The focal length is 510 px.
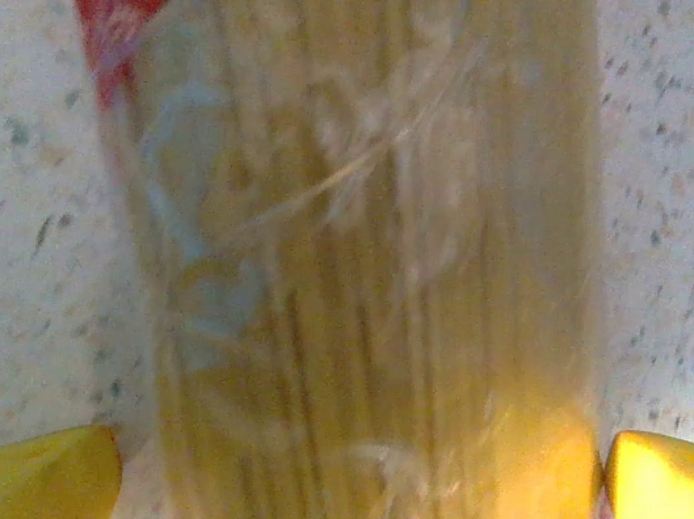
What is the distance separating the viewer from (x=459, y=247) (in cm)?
7.1

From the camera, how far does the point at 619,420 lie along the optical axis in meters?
0.112

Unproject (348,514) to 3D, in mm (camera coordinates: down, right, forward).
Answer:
(37, 0, 73)

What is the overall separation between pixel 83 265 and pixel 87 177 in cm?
1.5

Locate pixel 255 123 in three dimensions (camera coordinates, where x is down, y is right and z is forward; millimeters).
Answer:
(-17, -12, 66)

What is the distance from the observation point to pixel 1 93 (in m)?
0.085

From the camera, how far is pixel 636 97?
0.104 metres

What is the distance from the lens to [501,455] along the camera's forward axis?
0.076 meters

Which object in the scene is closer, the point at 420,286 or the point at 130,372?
the point at 420,286

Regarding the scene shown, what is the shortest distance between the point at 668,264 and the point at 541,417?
0.057 metres

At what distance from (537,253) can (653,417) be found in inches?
2.68

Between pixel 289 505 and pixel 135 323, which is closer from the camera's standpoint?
pixel 289 505

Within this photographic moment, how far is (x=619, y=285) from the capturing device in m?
0.108

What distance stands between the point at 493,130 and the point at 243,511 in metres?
0.065

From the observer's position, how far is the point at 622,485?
8.6 centimetres

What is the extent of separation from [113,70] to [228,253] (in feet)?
0.095

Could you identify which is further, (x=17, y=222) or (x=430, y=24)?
(x=17, y=222)

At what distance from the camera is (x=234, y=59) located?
0.065 meters

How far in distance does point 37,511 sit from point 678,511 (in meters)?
0.092

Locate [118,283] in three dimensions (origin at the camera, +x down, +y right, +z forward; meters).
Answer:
(0.004, -0.041, 0.092)

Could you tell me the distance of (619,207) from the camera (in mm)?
106
